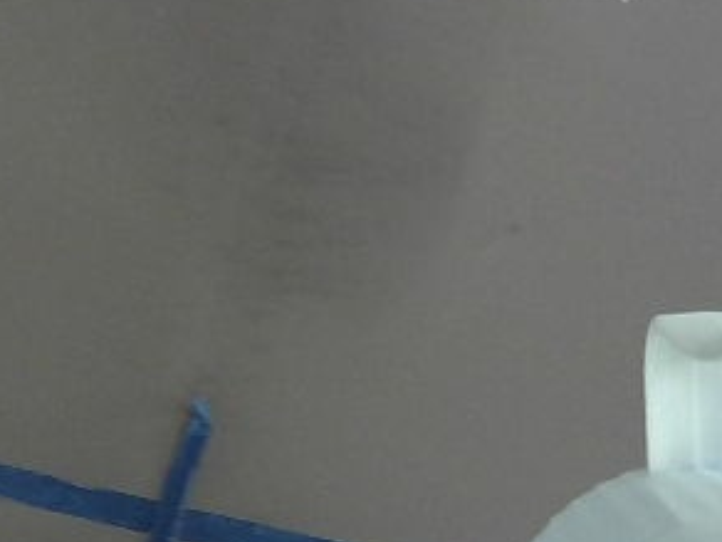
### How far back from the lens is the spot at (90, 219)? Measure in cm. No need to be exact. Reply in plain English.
I'd say 33 cm.

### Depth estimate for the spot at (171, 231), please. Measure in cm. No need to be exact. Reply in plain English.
Estimated at 34 cm.

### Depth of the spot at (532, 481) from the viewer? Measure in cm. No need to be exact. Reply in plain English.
That's 35 cm.

